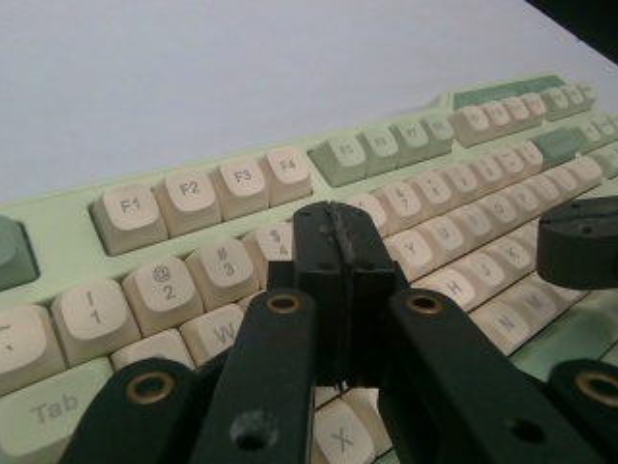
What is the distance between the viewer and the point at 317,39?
29.9cm

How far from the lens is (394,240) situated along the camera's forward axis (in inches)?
6.03

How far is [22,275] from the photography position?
10.5 cm

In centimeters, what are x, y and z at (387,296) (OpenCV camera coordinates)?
(1.4, 1.2, 7.8)

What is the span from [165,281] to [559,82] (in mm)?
300

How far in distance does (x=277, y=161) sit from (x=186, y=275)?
56mm

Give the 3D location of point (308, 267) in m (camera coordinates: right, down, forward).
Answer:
(0.000, 0.007, 0.077)

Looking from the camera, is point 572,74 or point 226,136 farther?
point 572,74

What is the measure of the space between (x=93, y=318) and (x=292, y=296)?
5.8cm

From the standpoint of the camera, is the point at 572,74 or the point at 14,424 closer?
the point at 14,424

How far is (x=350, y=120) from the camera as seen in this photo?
9.83 inches

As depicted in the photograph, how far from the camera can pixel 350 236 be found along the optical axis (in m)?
0.084

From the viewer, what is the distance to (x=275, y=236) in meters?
0.133

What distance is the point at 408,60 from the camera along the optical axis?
321mm

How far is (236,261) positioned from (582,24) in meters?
0.586

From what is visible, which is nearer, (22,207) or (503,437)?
(503,437)

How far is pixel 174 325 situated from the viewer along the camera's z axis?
11.3 centimetres
